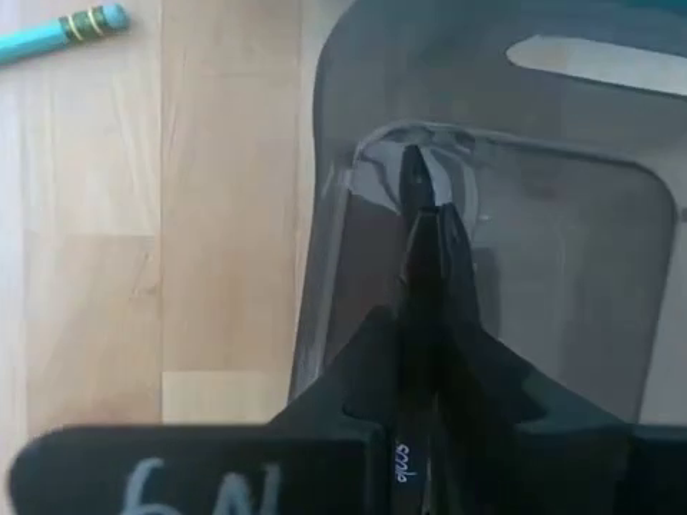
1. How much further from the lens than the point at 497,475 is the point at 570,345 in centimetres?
10.1cm
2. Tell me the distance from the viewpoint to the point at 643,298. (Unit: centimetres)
16.2cm
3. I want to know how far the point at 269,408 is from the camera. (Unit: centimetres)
16.5cm
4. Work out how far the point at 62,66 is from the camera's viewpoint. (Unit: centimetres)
15.4cm
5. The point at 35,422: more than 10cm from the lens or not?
yes
